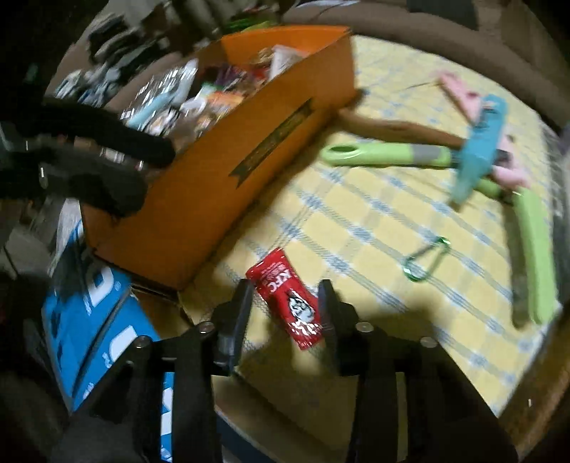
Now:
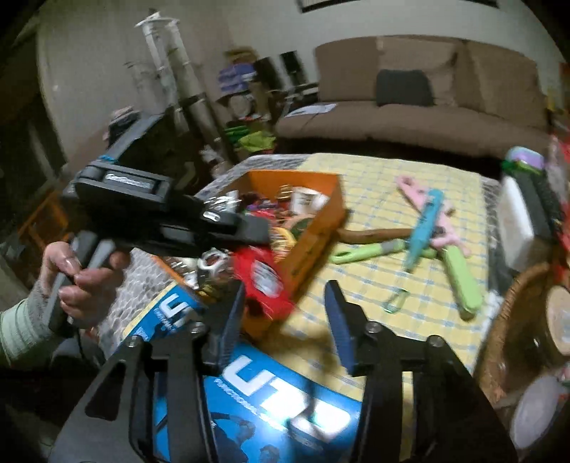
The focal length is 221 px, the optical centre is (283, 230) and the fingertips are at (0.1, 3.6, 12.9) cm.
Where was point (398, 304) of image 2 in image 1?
[428, 266]
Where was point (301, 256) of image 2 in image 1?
[258, 138]
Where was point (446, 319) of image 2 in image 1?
[494, 317]
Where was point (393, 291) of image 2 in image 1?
[425, 239]
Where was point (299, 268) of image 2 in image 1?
[254, 162]
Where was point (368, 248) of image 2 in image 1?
[388, 147]
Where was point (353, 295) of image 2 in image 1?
[352, 230]
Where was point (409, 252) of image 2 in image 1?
[458, 174]
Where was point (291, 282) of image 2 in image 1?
[237, 188]
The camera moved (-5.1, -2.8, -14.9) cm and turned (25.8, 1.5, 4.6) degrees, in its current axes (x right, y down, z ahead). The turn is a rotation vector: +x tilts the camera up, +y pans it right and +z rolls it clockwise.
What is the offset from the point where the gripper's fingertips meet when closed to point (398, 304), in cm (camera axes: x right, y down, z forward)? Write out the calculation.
Match in image 1: (428, 266)
Lens distortion: too large to triangulate
Depth by eye ~ 26.3 cm
Right of the camera ~ 15.9 cm
Down from the camera ~ 10.4 cm
Offset = (right, down, depth) - fingertips = (15.9, 10.4, 26.3) - (0.1, 3.6, 12.9) = (15.8, 6.8, 13.4) cm
Between the fingers? no
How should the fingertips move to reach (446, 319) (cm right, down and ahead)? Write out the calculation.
Match in image 1: (494, 317)
Lens distortion: too large to triangulate
Depth by eye ~ 21.5 cm
Right of the camera ~ 21.7 cm
Down from the camera ~ 11.9 cm
Offset = (right, down, depth) - fingertips = (21.7, 11.9, 21.5) - (0.1, 3.6, 12.9) = (21.6, 8.3, 8.6) cm
Between the fingers? no
